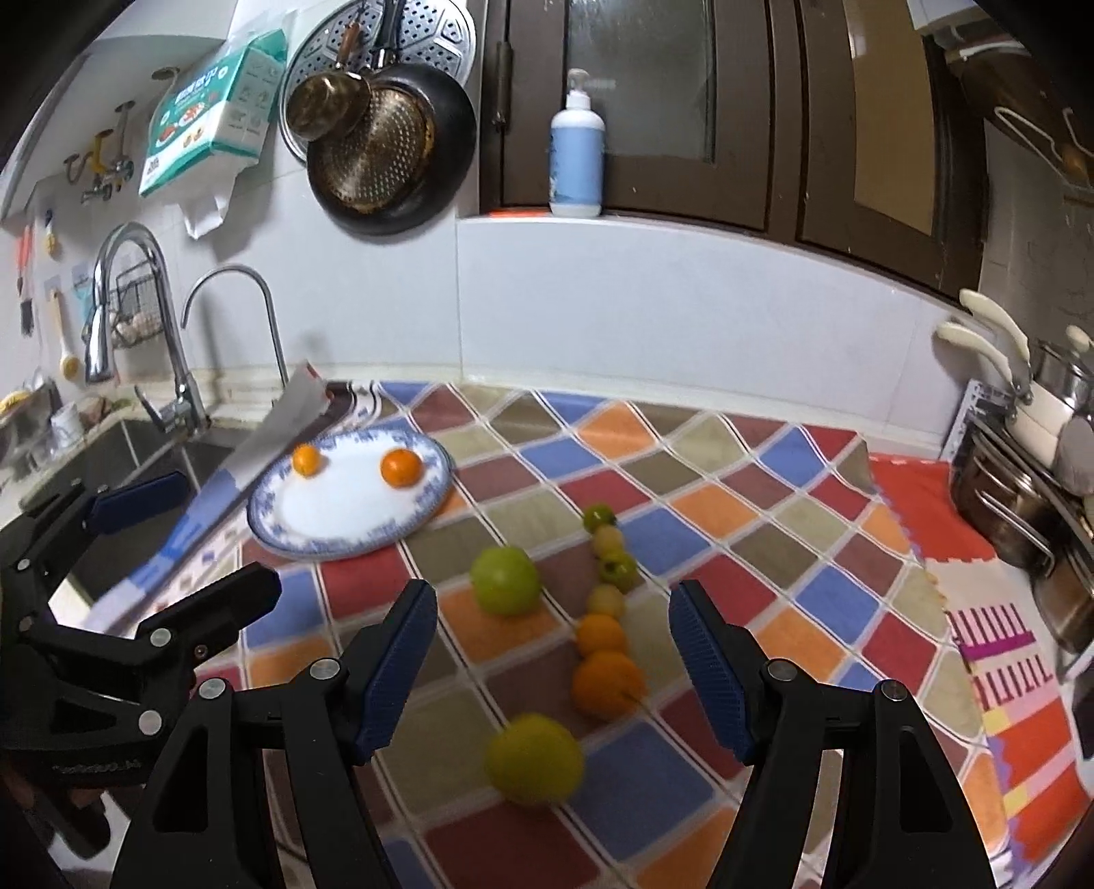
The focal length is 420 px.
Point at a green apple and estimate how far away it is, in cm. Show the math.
Location: (504, 580)
Endpoints: (496, 546), (515, 616)
Apparent size = sqrt((515 - 496)**2 + (616 - 546)**2) = 73 px
Physical size ~ 4.8 cm
Depth = focal length * physical size / apparent size = 420 * 4.8 / 73 = 27.6 cm
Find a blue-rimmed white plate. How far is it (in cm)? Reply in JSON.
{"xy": [321, 527], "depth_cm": 33.8}
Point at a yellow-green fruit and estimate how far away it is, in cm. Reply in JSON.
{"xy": [535, 758], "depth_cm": 15.8}
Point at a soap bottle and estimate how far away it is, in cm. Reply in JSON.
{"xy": [576, 148], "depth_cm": 35.1}
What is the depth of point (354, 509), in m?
0.36
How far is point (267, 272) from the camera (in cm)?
46.5
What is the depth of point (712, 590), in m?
0.30
